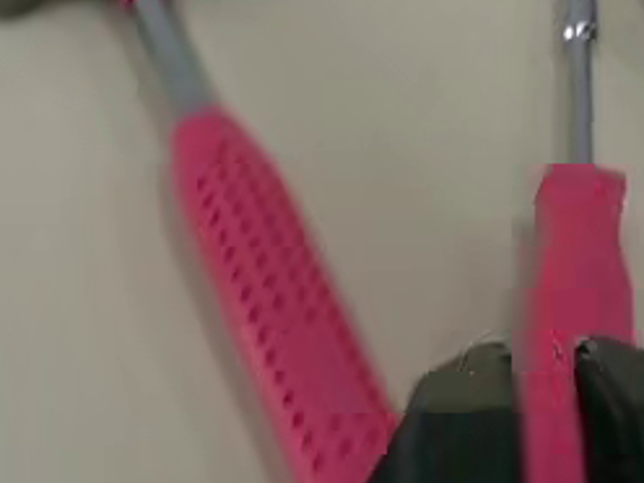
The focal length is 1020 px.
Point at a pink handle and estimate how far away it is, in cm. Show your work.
Location: (328, 406)
Endpoints: (238, 339), (340, 299)
Apparent span = √((340 − 238)² + (339 − 299)²) = 110 px
Real span ≈ 1.9 cm
Distance from the camera = focal length × real span ÷ apparent span = 1020 × 1.9 ÷ 110 = 17.6 cm
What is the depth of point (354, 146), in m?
0.21
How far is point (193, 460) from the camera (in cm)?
16.6
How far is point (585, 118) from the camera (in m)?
0.22
